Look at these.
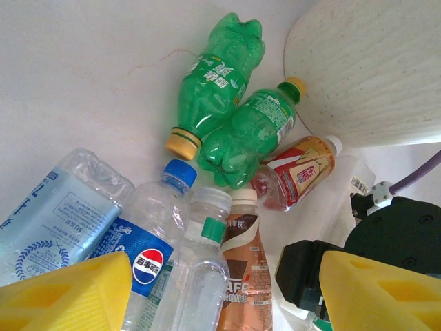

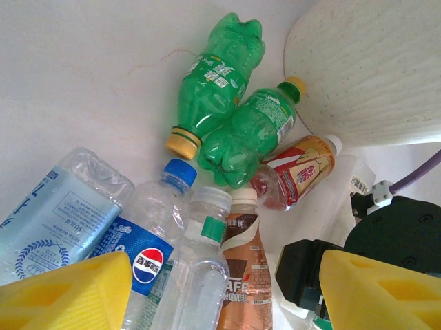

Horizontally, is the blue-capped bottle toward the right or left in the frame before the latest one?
left
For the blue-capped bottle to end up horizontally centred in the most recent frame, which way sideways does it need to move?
right
